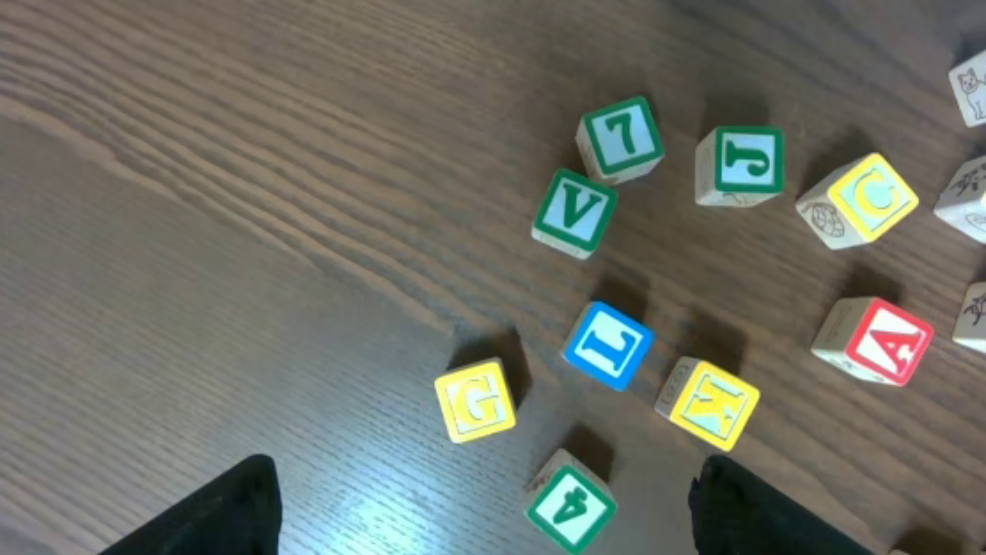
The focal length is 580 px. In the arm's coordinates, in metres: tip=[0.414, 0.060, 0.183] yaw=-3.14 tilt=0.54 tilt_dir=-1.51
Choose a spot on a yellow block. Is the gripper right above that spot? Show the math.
Yellow block: at (474, 399)
Going straight down, the gripper lands at: (491, 393)
Gap right in the picture ≈ -0.007 m
Gap up in the picture ≈ -0.003 m
Picture right, in the arm's axes = (cos(yaw), sin(yaw)) = (cos(-3.14), sin(-3.14)) = (-1.000, -0.002)
Picture up, in the arm's axes = (-sin(yaw), cos(yaw)) = (0.002, -1.000)
Move = gap right × picture right + gap up × picture up = -0.007 × (-1.000, -0.002) + (-0.003) × (0.002, -1.000) = (0.007, 0.003) m
Goal = tip + move = (0.414, 0.060) + (0.007, 0.003) = (0.421, 0.063) m
Distance to move = √(0.007² + 0.003²) = 0.008 m
Lined up (within 0.02 m)? 0.008 < 0.02, so yes
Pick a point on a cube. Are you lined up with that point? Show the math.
Cube: at (616, 135)
Going straight down, the gripper lands at: (491, 393)
Gap right in the picture ≈ 0.055 m
Gap up in the picture ≈ 0.115 m
Picture right, in the arm's axes = (cos(yaw), sin(yaw)) = (cos(-3.14), sin(-3.14)) = (-1.000, -0.002)
Picture up, in the arm's axes = (-sin(yaw), cos(yaw)) = (0.002, -1.000)
Move = gap right × picture right + gap up × picture up = 0.055 × (-1.000, -0.002) + 0.115 × (0.002, -1.000) = (-0.055, -0.115) m
Goal = tip + move = (0.414, 0.060) + (-0.055, -0.115) = (0.359, -0.055) m
Distance to move = √((-0.055)² + (-0.115)²) = 0.127 m
Lined up (within 0.02 m)? 0.127 ≥ 0.02, so no
